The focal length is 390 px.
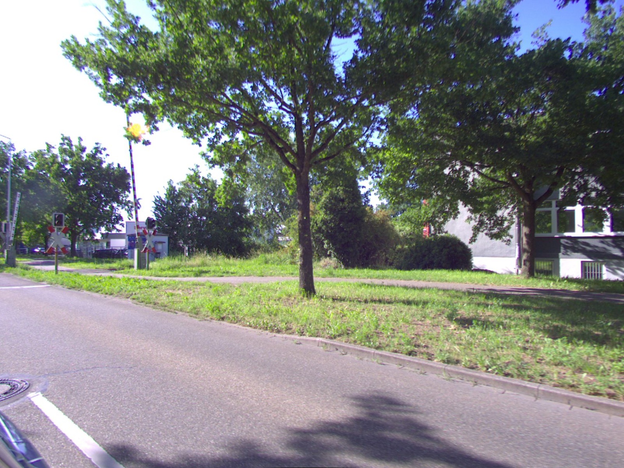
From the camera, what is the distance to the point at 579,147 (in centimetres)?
1039

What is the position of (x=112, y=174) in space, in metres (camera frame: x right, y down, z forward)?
(-22.77, -6.64, 44.56)

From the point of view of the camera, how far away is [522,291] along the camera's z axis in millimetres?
10485

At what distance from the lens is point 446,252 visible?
2012cm

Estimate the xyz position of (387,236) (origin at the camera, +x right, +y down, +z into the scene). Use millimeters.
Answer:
(5281, 140, 27173)

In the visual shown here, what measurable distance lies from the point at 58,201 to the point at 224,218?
53.0ft

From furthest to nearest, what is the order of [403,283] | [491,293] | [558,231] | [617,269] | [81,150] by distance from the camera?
[81,150] > [558,231] > [617,269] > [403,283] > [491,293]

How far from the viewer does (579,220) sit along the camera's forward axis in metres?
20.6

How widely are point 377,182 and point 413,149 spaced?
2430 millimetres

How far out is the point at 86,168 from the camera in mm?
42013

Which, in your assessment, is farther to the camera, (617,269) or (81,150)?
(81,150)

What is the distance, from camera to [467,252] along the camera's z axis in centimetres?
2066

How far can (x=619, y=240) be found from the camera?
1949 cm

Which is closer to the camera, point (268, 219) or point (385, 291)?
point (385, 291)

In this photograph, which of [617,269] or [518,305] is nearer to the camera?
[518,305]

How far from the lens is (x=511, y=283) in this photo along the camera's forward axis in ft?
43.2

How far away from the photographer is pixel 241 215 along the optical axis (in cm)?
4460

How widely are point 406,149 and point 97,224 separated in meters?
41.6

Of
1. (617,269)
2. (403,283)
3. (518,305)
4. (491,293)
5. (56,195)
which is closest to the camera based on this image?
(518,305)

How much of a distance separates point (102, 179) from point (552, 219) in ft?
143

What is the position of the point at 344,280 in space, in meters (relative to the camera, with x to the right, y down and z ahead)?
(1.12, 1.56, 13.28)

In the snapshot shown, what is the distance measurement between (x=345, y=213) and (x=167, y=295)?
1211 centimetres

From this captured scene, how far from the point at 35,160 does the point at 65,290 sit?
138 ft
